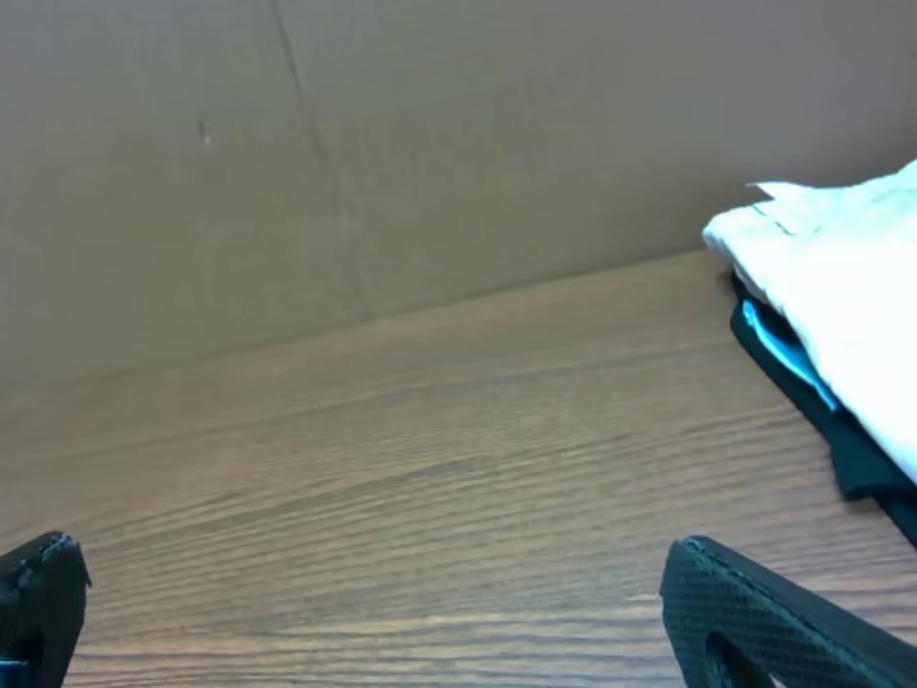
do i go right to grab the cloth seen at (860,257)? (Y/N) Y
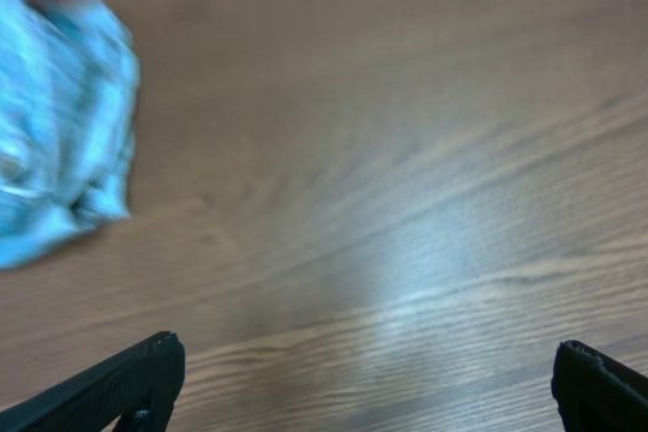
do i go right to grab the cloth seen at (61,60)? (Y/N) N
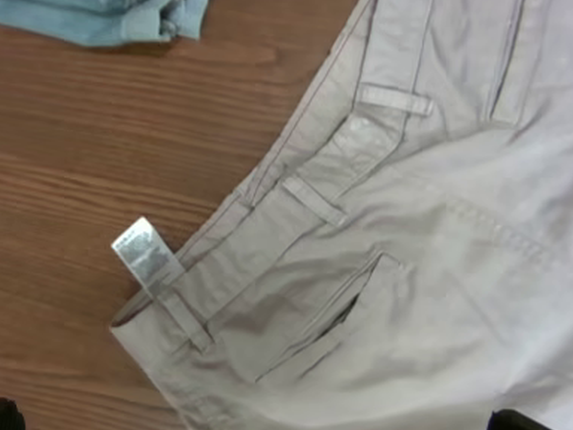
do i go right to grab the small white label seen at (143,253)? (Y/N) N
